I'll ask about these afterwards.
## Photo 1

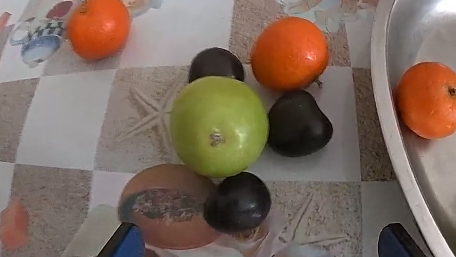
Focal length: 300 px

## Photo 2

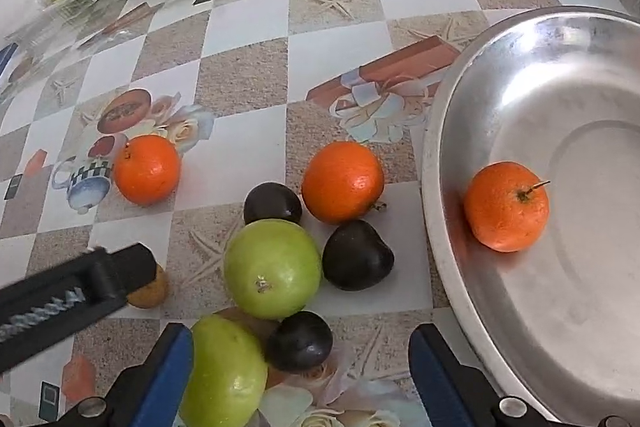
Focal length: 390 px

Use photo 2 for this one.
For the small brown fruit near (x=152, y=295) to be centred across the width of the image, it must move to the right.
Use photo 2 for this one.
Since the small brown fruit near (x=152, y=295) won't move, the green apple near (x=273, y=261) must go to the left in the image to meet it.
